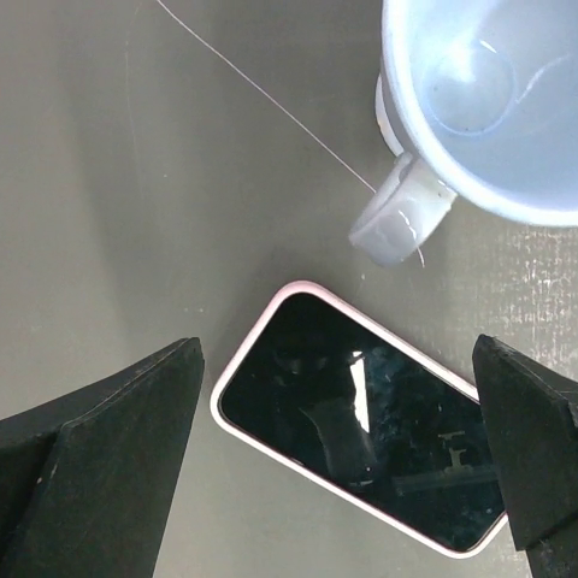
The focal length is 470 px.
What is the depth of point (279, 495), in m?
0.228
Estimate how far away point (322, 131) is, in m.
0.192
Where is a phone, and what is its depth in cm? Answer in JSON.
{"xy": [322, 390], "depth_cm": 20.5}
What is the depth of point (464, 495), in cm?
22.0
